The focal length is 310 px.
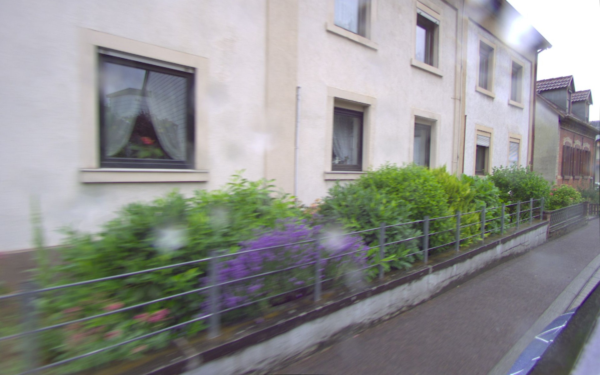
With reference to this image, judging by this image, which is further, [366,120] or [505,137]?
[505,137]

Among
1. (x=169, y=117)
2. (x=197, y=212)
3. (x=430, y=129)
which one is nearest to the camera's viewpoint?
(x=197, y=212)

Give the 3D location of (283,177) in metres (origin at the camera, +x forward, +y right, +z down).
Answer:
(5.20, -0.20, -0.10)

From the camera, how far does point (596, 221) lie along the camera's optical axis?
11772 mm

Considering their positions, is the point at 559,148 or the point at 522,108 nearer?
the point at 522,108

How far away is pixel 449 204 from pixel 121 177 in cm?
437

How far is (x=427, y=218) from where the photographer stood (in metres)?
4.17

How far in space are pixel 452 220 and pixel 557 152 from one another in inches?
609

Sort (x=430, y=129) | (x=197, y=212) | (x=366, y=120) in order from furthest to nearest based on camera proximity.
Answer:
(x=430, y=129) → (x=366, y=120) → (x=197, y=212)

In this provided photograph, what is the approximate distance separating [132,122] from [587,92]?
25.5m

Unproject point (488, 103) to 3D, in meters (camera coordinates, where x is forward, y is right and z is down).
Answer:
(10.03, 6.23, -2.51)

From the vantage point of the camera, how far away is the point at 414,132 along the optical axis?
335 inches

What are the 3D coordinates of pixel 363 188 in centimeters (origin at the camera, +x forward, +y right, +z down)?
(459, 100, 7)

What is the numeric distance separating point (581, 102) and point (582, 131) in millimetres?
2835

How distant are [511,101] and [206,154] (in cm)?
1143

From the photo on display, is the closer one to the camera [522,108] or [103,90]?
[103,90]

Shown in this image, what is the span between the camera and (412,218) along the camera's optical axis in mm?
3838

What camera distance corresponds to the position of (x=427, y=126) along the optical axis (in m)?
8.18

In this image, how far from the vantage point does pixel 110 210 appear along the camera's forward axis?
3695 mm

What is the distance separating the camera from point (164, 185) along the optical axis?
4.04 meters

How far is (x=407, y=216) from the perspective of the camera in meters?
4.14

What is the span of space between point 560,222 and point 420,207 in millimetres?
7009

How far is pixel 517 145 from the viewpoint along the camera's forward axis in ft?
38.5
